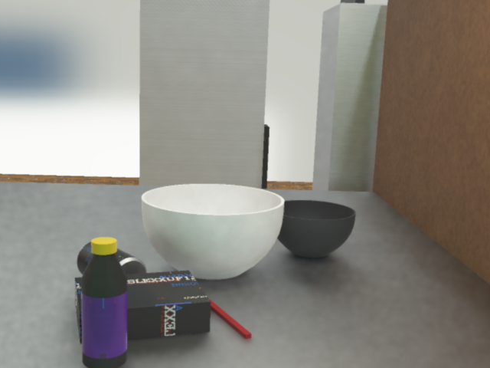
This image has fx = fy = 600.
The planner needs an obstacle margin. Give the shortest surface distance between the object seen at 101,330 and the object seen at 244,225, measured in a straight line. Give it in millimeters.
227

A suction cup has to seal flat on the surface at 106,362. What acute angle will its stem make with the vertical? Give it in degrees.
90

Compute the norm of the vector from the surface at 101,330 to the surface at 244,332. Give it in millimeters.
209

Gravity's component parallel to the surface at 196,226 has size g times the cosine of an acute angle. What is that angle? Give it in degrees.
4

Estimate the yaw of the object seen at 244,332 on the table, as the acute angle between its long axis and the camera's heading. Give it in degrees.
29

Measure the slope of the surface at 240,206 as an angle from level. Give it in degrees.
80

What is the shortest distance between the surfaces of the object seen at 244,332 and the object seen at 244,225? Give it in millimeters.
43

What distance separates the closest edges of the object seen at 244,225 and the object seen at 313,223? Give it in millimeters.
18

